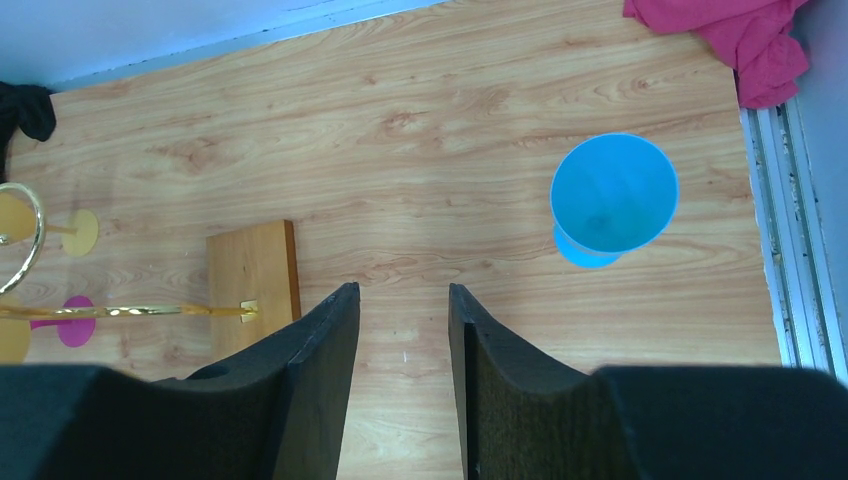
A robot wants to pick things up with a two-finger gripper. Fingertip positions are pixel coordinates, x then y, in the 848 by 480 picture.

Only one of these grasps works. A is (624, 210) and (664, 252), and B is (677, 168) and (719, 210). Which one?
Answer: A

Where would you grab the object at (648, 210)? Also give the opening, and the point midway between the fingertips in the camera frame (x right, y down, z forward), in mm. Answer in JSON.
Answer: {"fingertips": [[567, 149], [680, 209]], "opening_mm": 90, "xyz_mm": [150, -44, 317]}

